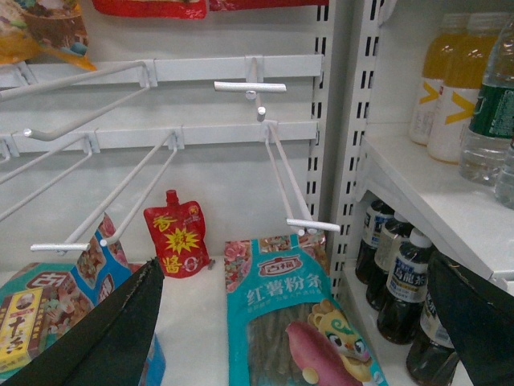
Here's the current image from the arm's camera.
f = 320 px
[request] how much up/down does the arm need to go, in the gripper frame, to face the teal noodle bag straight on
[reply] Down by 30.4 cm.
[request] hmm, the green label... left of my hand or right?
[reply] Right.
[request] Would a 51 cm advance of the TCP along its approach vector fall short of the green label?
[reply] No.
